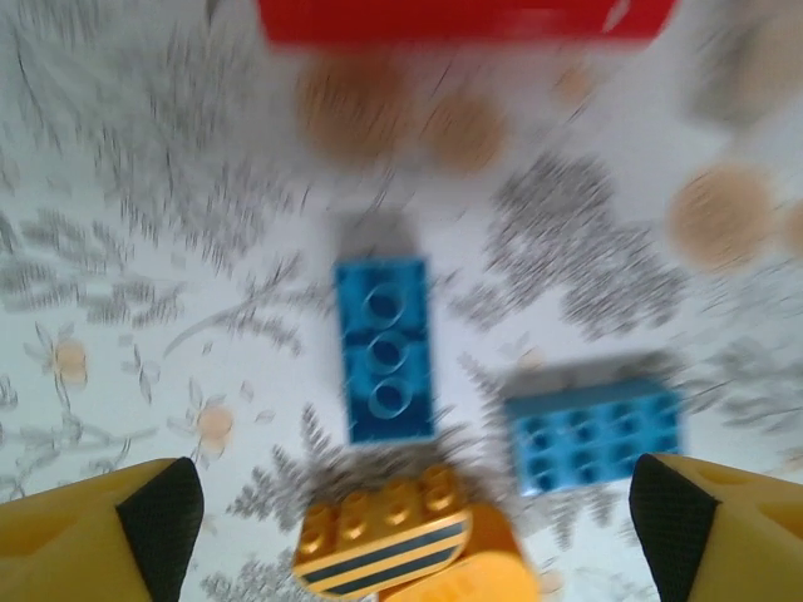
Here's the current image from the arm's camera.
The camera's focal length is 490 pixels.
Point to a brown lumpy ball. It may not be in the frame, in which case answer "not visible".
not visible
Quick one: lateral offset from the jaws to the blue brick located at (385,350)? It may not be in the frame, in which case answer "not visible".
left by 0.9 centimetres
